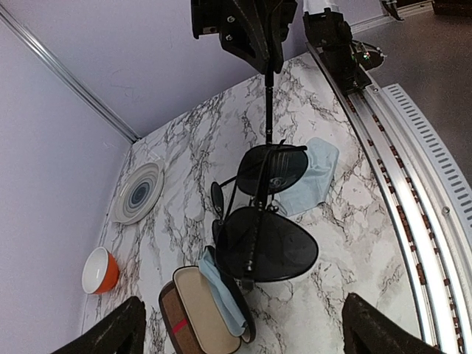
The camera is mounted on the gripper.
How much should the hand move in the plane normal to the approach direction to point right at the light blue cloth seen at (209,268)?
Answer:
left by 4.5cm, down by 16.0cm
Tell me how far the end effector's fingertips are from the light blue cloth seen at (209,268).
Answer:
25.2cm
